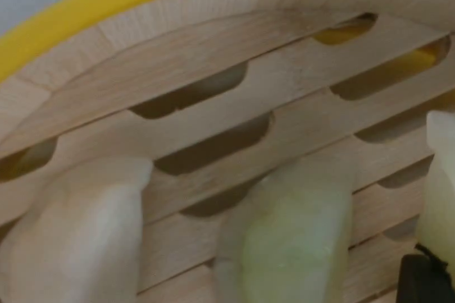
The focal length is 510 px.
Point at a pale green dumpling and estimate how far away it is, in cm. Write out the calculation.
Position in the image: (281, 261)
Endpoints: (217, 249), (345, 265)
Size in pixels = √((345 - 217)² + (265 - 249)²) = 129 px
Physical size ≈ 3.2 cm
Distance from the camera = focal length × physical size / size in pixels = 510 × 3.2 / 129 = 12.7 cm
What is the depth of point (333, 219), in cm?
12.0
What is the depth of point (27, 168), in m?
0.120
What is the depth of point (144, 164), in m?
0.122
